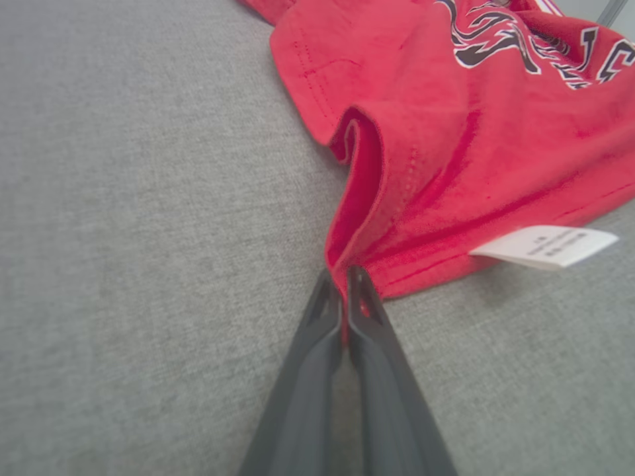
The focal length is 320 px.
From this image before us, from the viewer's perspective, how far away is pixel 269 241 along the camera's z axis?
0.10 meters

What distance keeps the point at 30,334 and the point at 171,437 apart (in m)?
0.04

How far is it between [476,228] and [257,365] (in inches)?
3.56

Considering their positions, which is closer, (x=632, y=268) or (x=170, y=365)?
(x=170, y=365)

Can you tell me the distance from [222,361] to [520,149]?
5.98 inches

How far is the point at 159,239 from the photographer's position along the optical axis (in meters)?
0.10

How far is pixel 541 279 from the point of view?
111mm

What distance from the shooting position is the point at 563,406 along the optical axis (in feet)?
0.29

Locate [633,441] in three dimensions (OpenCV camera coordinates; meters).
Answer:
(0.097, 0.063, 0.084)

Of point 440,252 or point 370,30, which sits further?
point 370,30

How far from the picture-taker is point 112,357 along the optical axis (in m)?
0.08

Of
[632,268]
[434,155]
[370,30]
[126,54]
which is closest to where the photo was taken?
[434,155]

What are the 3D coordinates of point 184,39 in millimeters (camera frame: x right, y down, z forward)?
(-70, -106, 182)

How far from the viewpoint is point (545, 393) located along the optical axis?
0.291ft

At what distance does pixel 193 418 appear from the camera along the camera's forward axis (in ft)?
0.24

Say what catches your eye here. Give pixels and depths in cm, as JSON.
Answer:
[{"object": "white label", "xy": [542, 246], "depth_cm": 8.9}]

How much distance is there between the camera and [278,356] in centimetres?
8.4

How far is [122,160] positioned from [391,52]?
15.0cm
